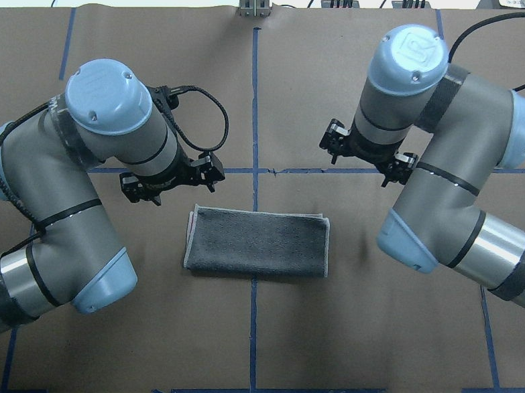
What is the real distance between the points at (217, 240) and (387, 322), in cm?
32.7
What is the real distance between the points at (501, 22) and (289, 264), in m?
0.729
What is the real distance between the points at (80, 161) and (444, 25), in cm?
87.1
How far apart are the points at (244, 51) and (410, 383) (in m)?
0.724
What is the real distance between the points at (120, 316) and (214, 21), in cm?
66.0
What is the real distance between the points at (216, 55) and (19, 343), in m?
0.671
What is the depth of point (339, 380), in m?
0.766
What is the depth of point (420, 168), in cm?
52.8
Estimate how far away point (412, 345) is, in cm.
78.3
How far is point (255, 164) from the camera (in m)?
0.900
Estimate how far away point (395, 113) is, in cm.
54.4
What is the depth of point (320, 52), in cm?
99.6
